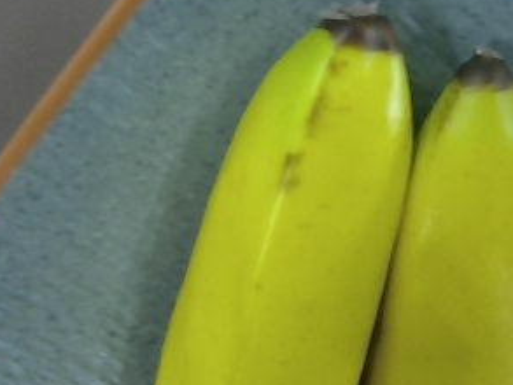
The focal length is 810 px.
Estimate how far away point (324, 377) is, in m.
0.155
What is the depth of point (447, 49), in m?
0.180
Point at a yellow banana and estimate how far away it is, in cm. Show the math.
Pixel: (279, 300)
Edges: (193, 251), (380, 295)
Size in pixels = √((380 − 193)² + (295 − 251)²) = 192 px
Actual size ≈ 3.8 cm
Depth = focal length × actual size / size in pixels = 810 × 3.8 / 192 = 16.0 cm
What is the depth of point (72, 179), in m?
0.169
